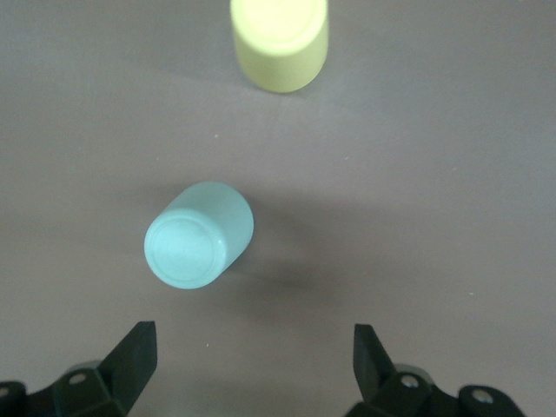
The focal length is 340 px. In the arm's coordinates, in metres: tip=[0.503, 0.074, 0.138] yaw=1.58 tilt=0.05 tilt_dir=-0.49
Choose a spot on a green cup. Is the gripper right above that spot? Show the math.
Green cup: pixel (198, 234)
Spot straight below the gripper: (270, 250)
Error right in the picture ≈ -0.042 m
Error up in the picture ≈ 0.035 m
Picture right, in the arm's axes = (cos(yaw), sin(yaw)) = (cos(1.58), sin(1.58)) = (-0.009, 1.000)
Picture up, in the arm's axes = (-sin(yaw), cos(yaw)) = (-1.000, -0.009)
Move = error right × picture right + error up × picture up = -0.042 × (-0.009, 1.000) + 0.035 × (-1.000, -0.009) = (-0.035, -0.042) m
Goal = tip + move = (0.503, 0.074) + (-0.035, -0.042) = (0.468, 0.032) m
Length of the move = √((-0.035)² + (-0.042)²) = 0.055 m
Lined up (within 0.02 m)? 0.055 ≥ 0.02, so no
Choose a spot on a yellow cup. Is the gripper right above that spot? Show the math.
Yellow cup: pixel (280, 38)
Spot straight below the gripper: (270, 250)
Error right in the picture ≈ 0.011 m
Error up in the picture ≈ 0.153 m
Picture right, in the arm's axes = (cos(yaw), sin(yaw)) = (cos(1.58), sin(1.58)) = (-0.009, 1.000)
Picture up, in the arm's axes = (-sin(yaw), cos(yaw)) = (-1.000, -0.009)
Move = error right × picture right + error up × picture up = 0.011 × (-0.009, 1.000) + 0.153 × (-1.000, -0.009) = (-0.153, 0.010) m
Goal = tip + move = (0.503, 0.074) + (-0.153, 0.010) = (0.350, 0.084) m
Length of the move = √((-0.153)² + 0.010²) = 0.153 m
Lined up (within 0.02 m)? 0.153 ≥ 0.02, so no
